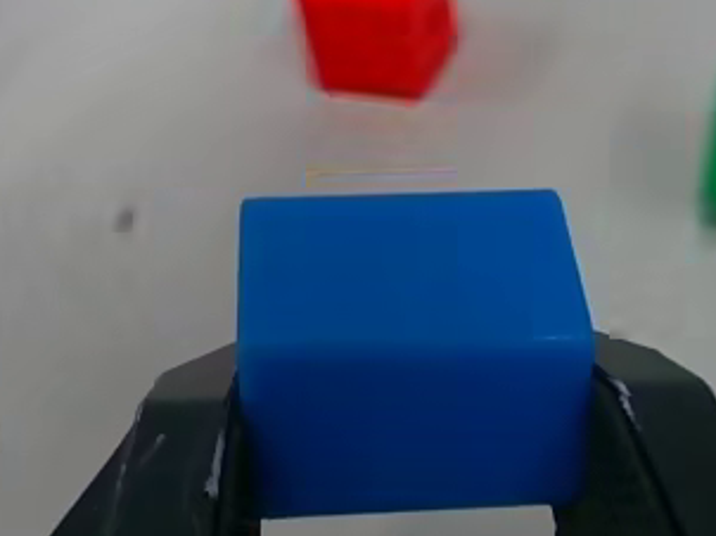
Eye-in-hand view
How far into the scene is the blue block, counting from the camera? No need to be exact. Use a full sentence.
The blue block has a depth from the camera of 3 inches.
